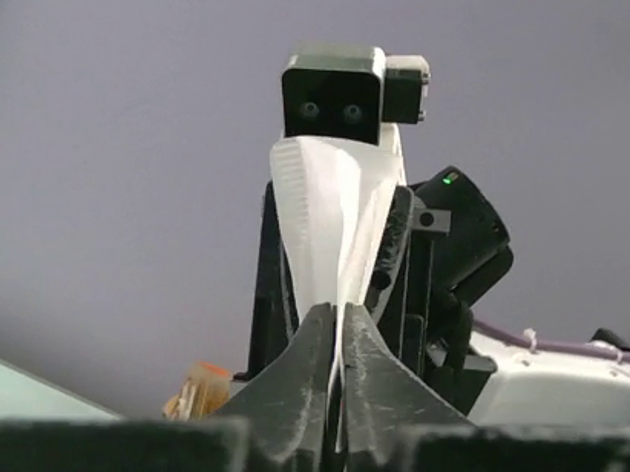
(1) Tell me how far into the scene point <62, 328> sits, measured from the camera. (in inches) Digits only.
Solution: 34.4
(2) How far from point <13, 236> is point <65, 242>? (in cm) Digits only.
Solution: 7.4
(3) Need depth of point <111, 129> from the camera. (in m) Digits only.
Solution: 0.789
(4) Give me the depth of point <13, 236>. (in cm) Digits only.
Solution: 84.4
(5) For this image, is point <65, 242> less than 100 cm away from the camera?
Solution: Yes.
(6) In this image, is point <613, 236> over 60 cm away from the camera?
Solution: Yes.
